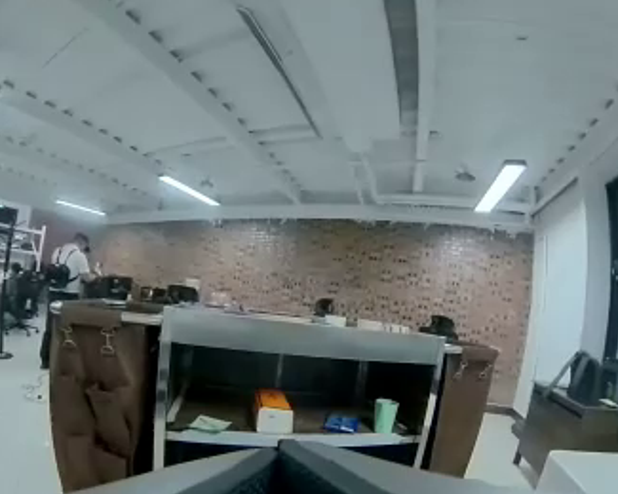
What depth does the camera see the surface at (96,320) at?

52.2 cm

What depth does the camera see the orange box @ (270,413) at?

63.2 cm

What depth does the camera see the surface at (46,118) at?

231.2 cm

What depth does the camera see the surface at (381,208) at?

421.2 cm

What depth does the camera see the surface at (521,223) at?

374.4 cm

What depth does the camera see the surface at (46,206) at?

369.4 cm

